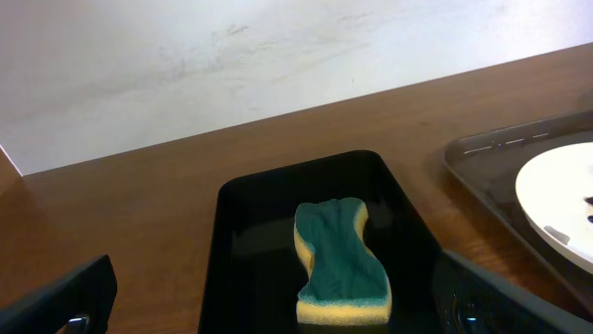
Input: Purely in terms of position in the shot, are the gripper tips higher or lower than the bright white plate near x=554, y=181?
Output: The gripper tips are lower in the shot.
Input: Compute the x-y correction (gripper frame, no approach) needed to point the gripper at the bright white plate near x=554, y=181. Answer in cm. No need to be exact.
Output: Shift 27 centimeters to the right and 9 centimeters down.
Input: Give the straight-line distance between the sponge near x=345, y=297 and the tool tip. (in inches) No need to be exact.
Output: Looks like 6 inches.
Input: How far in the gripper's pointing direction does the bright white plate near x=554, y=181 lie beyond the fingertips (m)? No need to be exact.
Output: Looks like 0.20 meters.
